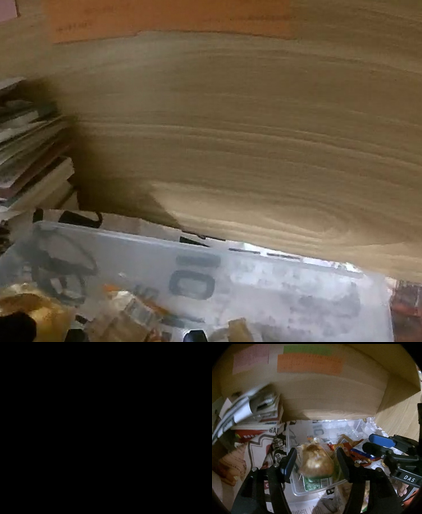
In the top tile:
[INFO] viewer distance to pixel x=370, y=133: 0.256 m
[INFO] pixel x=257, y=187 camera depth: 0.303 m
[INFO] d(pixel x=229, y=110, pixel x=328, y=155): 0.086 m
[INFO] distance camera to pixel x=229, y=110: 0.281 m
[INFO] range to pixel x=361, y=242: 0.296 m
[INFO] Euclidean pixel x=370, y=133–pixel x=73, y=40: 0.254 m
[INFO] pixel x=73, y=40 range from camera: 0.282 m
